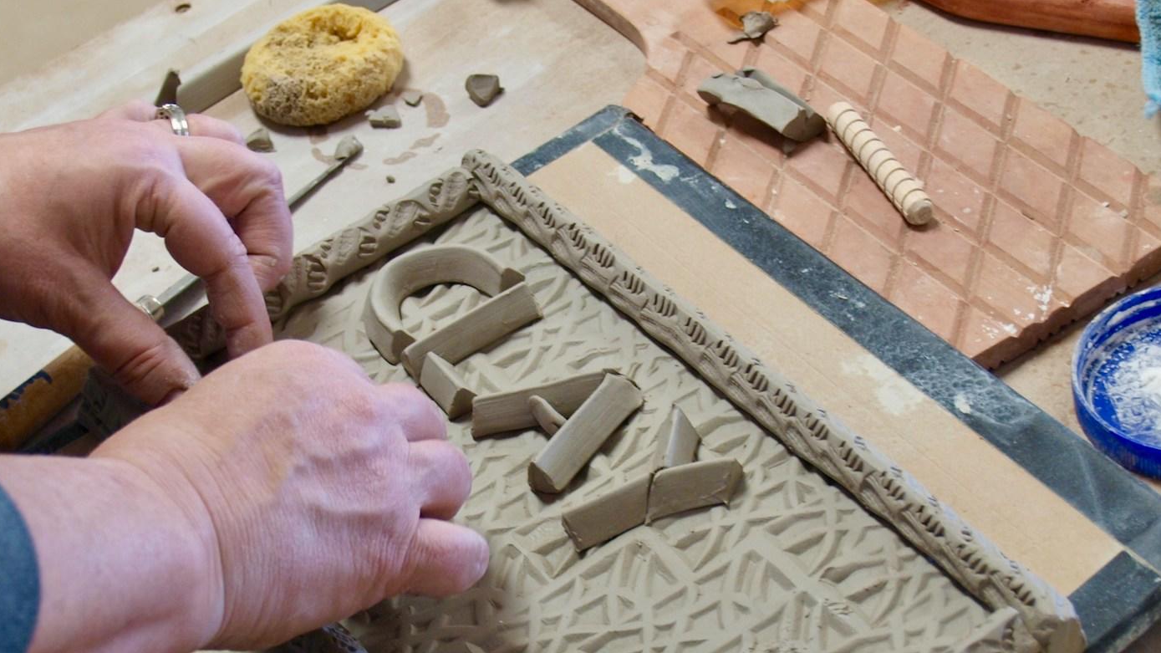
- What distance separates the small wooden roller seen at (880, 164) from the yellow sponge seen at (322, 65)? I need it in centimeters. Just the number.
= 31.6
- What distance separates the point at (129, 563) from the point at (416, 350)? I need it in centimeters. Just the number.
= 26.6
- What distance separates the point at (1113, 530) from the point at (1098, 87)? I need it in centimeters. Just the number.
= 31.0
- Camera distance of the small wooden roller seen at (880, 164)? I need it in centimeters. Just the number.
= 112.3
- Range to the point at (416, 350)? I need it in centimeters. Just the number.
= 104.3
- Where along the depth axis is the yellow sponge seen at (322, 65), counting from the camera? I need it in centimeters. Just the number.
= 122.3
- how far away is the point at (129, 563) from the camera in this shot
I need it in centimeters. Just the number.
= 81.3
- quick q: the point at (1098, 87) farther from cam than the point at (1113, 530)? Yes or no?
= Yes.
